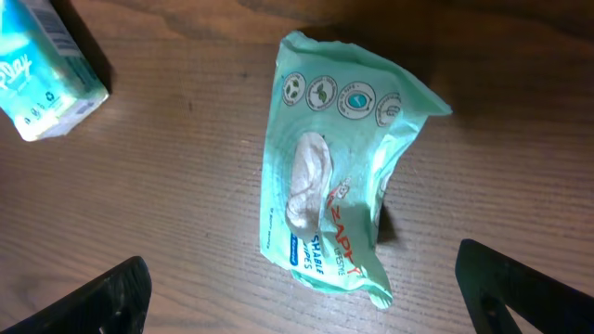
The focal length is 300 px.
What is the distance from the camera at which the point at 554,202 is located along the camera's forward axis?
13.1 centimetres

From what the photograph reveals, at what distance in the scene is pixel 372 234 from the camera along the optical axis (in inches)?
5.80

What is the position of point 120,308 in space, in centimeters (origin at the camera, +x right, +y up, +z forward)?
(-4.5, -3.7, 7.7)

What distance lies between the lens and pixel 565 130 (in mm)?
124

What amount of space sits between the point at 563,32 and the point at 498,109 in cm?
3.4

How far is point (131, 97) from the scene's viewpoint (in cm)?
18.1

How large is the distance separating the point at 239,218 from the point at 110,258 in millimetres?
117

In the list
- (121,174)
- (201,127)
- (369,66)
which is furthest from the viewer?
(121,174)

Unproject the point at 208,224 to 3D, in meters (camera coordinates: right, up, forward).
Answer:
(-0.054, -0.036, 0.188)

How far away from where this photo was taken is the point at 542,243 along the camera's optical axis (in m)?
0.137

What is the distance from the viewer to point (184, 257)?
0.200 meters

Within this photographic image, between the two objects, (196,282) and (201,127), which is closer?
(201,127)

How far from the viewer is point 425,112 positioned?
4.30 inches

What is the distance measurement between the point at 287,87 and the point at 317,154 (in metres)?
0.033

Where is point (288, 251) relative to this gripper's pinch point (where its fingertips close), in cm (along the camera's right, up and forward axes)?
(-0.3, -0.4, 4.1)

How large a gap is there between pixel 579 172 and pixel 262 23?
0.156 meters

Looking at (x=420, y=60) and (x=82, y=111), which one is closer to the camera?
(x=420, y=60)

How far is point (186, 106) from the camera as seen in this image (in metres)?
0.172

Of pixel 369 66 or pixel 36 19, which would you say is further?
pixel 36 19

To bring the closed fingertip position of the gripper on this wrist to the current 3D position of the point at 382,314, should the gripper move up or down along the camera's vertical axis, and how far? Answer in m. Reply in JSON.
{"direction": "down", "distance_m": 0.049}

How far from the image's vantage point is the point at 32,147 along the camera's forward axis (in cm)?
21.6

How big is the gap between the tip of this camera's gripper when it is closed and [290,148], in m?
0.054

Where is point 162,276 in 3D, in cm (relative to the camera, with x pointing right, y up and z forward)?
(-9.2, -7.7, 21.0)

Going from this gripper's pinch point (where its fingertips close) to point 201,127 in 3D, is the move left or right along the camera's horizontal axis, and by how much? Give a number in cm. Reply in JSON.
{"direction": "left", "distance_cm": 5.3}

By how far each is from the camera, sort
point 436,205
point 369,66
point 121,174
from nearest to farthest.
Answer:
point 369,66 → point 436,205 → point 121,174

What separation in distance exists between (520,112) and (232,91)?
5.32 inches

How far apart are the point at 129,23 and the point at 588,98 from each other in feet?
0.733
